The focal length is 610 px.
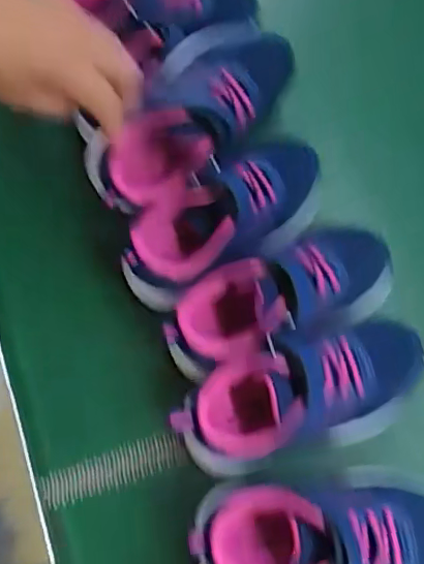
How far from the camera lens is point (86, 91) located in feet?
1.182

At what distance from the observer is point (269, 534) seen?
1.251ft

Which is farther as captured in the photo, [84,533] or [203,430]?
[84,533]

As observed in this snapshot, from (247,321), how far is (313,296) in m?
0.050

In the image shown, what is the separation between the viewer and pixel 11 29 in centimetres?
32.8

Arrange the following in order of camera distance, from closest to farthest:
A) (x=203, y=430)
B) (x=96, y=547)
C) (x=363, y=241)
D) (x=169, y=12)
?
(x=203, y=430), (x=96, y=547), (x=363, y=241), (x=169, y=12)

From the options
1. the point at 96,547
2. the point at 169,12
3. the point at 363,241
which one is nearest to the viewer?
the point at 96,547

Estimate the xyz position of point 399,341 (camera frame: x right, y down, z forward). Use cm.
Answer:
(13.1, 4.2, 42.7)

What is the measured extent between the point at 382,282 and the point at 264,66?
0.598 feet

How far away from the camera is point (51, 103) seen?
370 millimetres

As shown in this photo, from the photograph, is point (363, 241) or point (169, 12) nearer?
point (363, 241)

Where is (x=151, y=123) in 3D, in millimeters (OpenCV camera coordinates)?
(-41, -107, 407)

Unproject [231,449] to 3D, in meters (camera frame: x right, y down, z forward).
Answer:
(0.012, 0.105, 0.377)

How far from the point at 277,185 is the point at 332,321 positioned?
4.40 inches

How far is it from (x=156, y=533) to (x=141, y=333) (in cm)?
14.1

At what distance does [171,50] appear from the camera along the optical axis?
455 mm

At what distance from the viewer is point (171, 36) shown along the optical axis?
0.451 meters

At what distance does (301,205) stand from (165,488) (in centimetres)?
23.1

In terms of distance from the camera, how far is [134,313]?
1.493 feet

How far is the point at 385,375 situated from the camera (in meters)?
0.419

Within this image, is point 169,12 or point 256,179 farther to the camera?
point 169,12

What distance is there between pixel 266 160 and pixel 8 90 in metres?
0.182

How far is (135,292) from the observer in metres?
0.438
